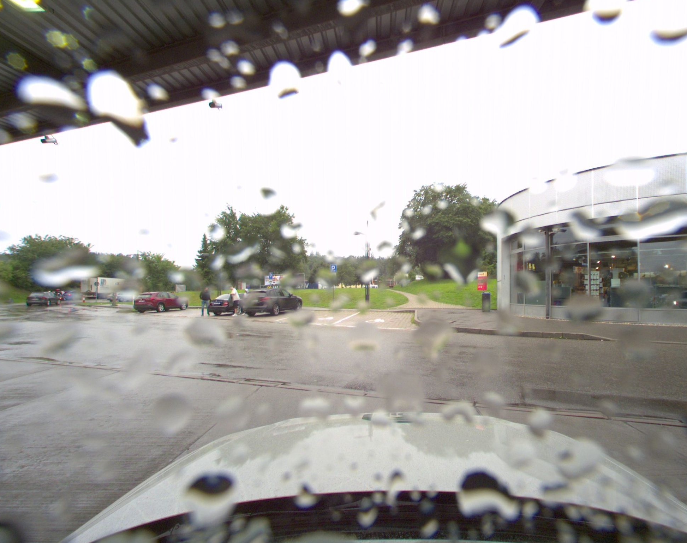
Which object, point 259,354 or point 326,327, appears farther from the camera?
point 326,327

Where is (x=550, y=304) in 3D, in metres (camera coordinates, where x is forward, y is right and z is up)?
(12.73, 8.25, -1.31)

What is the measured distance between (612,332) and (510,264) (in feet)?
23.7

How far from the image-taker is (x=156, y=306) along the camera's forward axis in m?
29.1

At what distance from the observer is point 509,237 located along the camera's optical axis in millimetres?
15977

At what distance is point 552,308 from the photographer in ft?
41.8

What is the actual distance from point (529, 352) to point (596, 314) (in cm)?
650

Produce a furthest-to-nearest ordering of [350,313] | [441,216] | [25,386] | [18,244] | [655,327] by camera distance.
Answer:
1. [18,244]
2. [441,216]
3. [350,313]
4. [655,327]
5. [25,386]

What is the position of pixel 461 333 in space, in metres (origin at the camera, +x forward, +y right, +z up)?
(10.21, 3.69, -1.90)

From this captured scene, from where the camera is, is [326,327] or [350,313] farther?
[350,313]

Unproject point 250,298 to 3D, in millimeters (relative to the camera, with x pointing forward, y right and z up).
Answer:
(20697, -5289, -1591)

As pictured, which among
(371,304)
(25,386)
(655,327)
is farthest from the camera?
(371,304)

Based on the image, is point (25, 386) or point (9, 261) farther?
point (9, 261)

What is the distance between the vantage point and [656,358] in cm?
618

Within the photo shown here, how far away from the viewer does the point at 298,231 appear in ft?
213

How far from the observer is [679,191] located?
380 inches

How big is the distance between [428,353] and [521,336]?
12.7 feet

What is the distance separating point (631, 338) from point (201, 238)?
50.6m

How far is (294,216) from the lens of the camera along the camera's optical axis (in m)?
57.3

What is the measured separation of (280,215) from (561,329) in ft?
165

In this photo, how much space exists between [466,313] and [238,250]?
1791 inches

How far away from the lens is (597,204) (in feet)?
36.5

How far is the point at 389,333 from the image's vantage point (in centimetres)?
1110
